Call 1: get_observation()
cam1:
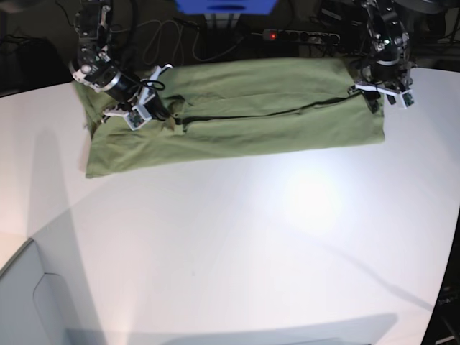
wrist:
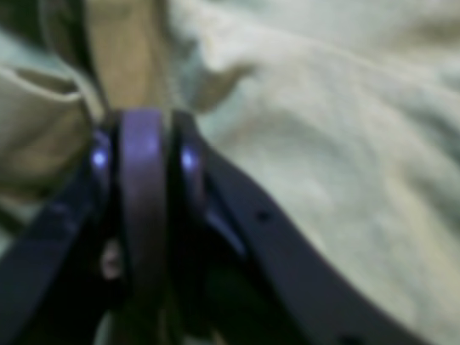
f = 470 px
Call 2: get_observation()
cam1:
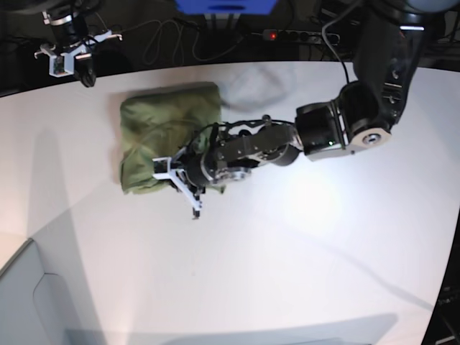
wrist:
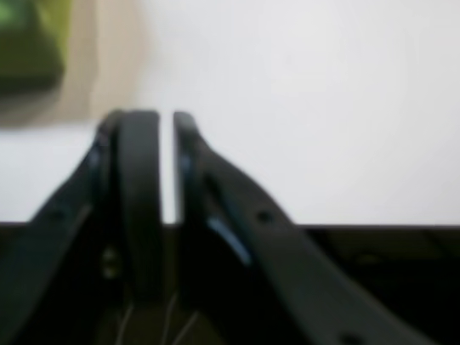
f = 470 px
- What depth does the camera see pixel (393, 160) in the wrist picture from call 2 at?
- 20.3cm
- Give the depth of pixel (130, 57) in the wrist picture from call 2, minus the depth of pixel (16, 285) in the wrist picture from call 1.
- 13.1cm
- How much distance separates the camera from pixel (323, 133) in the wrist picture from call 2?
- 20.1cm
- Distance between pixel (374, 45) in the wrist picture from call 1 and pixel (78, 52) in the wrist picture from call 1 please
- 7.5cm
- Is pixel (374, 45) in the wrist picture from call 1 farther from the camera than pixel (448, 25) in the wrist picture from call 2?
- nope
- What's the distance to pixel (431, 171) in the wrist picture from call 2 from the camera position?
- 20.4cm
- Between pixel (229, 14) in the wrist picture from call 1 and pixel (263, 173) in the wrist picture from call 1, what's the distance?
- 4.4cm
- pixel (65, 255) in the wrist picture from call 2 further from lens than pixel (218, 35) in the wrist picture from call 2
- nope
